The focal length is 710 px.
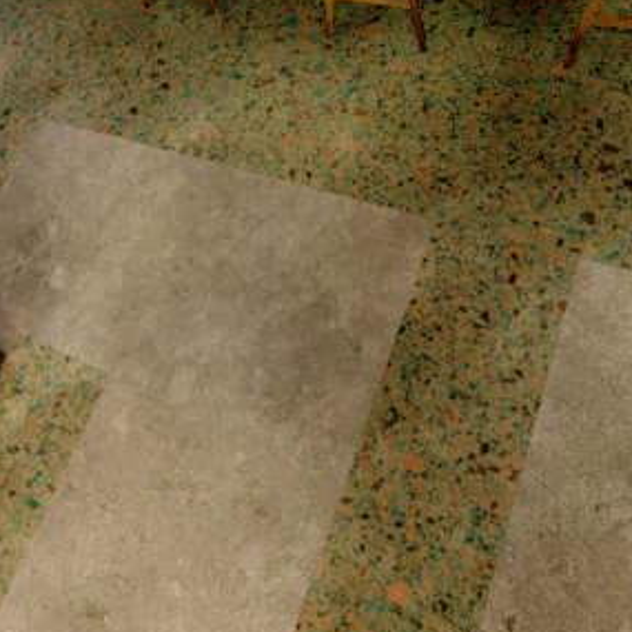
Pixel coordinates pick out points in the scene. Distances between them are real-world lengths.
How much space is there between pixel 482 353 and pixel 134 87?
6.54ft

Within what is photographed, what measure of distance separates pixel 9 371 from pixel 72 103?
1.35m

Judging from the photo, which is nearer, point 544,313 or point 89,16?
point 544,313

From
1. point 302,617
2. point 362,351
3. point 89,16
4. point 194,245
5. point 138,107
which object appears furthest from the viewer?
point 89,16

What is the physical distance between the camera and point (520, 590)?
241 centimetres

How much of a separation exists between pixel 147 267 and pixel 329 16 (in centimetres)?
136

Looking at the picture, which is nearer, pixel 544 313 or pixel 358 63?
pixel 544 313

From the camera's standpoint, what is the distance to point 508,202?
2749 mm

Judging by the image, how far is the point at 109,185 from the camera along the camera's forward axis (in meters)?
3.11

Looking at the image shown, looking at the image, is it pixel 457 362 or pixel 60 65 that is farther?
pixel 60 65

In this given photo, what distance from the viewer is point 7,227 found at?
3.16m

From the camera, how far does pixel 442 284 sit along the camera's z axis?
2.71m

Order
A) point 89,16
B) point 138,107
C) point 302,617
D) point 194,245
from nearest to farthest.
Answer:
point 302,617 < point 194,245 < point 138,107 < point 89,16

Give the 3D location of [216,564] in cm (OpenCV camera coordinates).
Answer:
(-36, 82, 258)

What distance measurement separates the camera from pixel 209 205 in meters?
2.99

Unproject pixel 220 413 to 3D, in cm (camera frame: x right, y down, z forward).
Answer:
(-37, 34, 272)

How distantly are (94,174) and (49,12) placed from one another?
116 cm

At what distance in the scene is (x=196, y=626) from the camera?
2538 millimetres

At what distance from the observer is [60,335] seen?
2938 millimetres

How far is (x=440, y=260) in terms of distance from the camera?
2.73 meters

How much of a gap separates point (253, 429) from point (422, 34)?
1.73m

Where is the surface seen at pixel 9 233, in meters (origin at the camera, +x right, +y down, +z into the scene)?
(-1.44, -0.38, 3.14)

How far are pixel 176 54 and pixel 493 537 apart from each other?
7.94ft
